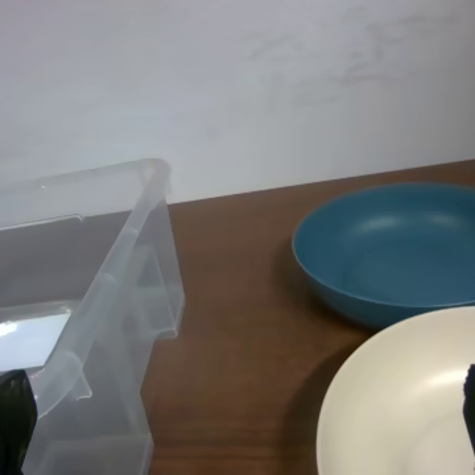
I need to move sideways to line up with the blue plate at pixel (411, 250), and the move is 6.6 inches to the right.
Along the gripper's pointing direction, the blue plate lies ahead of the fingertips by 12.1 inches.
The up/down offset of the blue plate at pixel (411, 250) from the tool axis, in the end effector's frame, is 4.6 inches down.
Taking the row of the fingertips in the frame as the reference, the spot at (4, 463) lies below it.
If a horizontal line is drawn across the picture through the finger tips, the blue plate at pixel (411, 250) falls above it.
